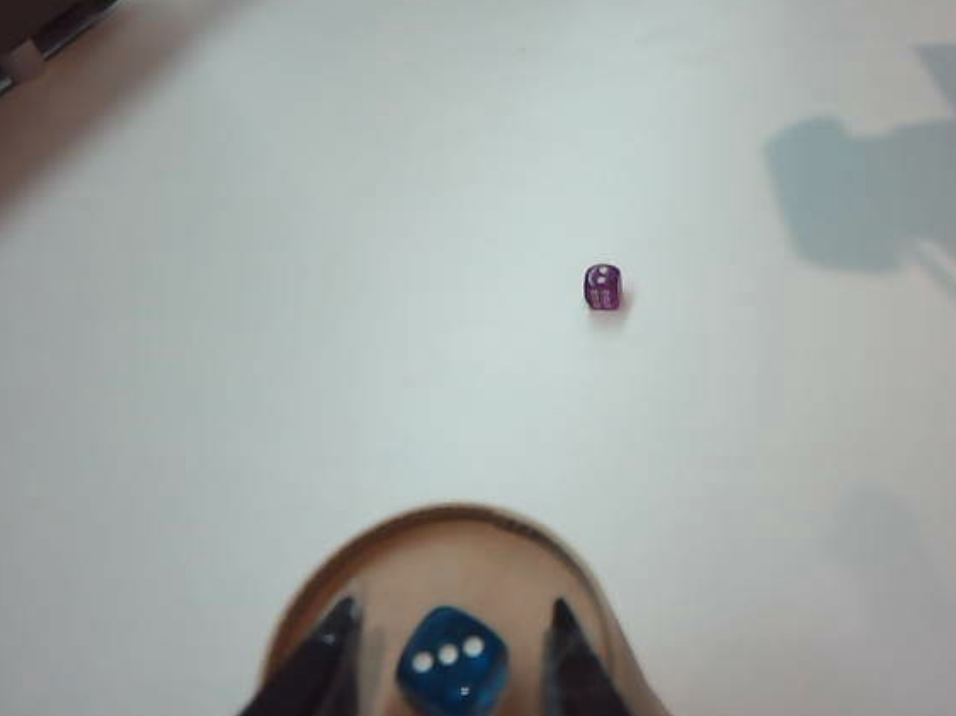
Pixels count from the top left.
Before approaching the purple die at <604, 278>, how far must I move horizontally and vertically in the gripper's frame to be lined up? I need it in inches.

1.4 to the right / 1.4 down

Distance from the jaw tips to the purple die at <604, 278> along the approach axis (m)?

0.175

